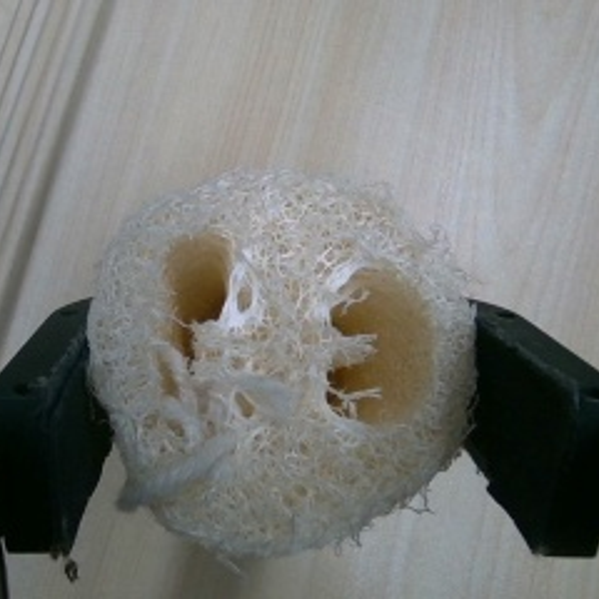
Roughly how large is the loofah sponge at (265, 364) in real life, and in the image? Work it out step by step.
Real size: about 5.9 cm
Endpoints: (91, 364), (472, 364)
Size in the image = 472 - 91 = 381 px
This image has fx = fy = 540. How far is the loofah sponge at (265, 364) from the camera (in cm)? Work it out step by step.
Distance = focal length * real size / size in the image = 540 * 5.9 / 381 = 8.4 cm
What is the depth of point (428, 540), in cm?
15.6
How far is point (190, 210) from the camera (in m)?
0.08
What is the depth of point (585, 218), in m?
0.17
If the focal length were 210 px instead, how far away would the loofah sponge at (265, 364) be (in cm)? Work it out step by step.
Distance = focal length * real size / size in the image = 210 * 5.9 / 381 = 3.3 cm
